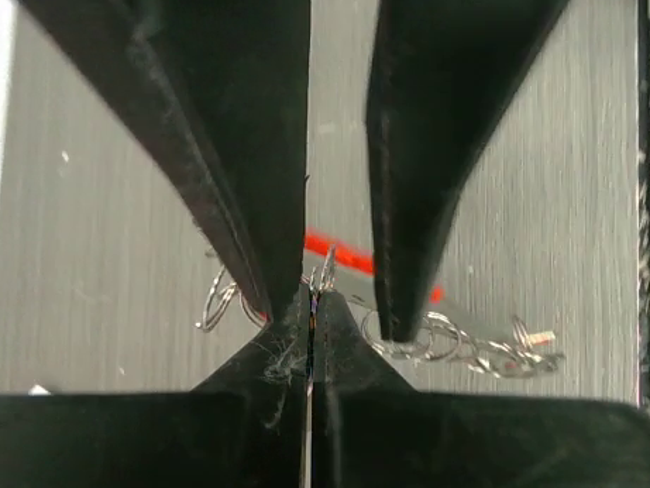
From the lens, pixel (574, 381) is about 44.1cm away.
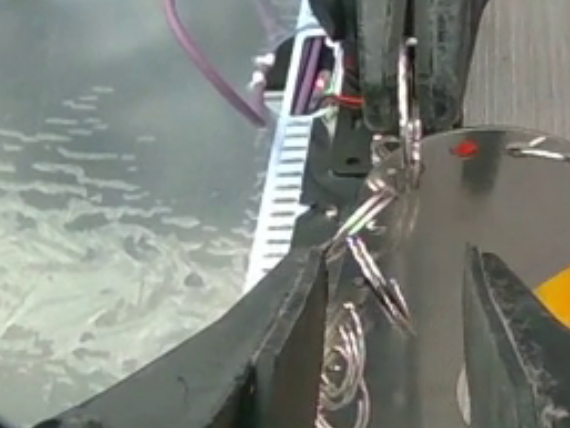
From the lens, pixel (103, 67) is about 73.6cm away.
